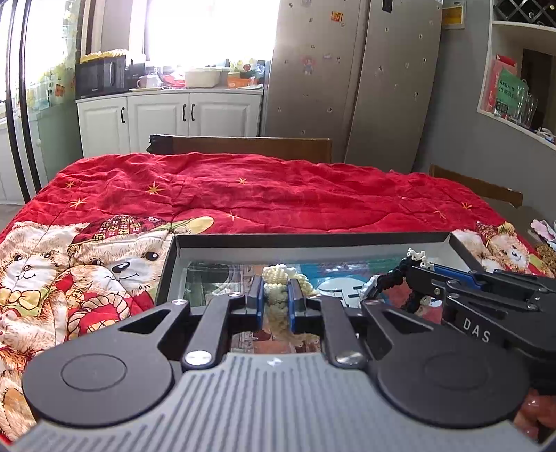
Prompt: Pixel <96, 276> nearer to the lens than pixel <258, 85>?
A. No
B. Yes
Response: B

Prompt: Find the depth of pixel <394, 131>.
A. 633 mm
B. 315 mm
C. 1273 mm
D. 157 mm
Response: C

Prompt: Pixel <366, 313> is how far from the camera?
A. 55 mm
B. 35 mm
C. 86 mm
Response: C

